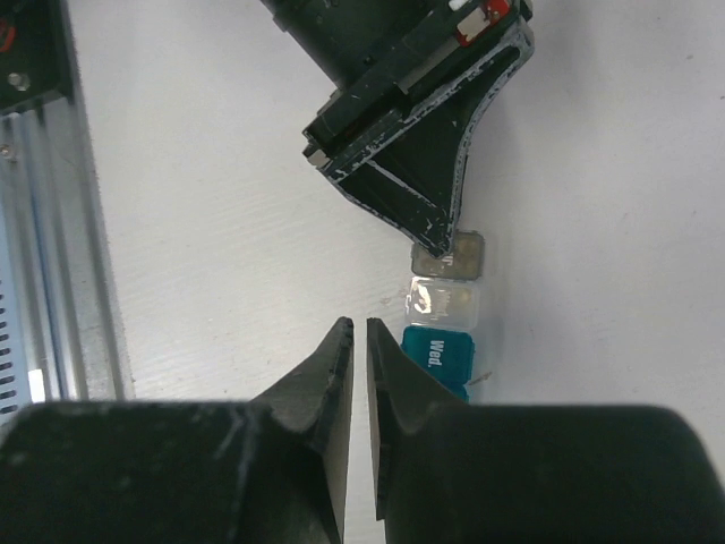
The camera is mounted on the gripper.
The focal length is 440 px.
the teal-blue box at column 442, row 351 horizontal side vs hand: Right
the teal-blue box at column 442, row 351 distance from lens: 244 mm
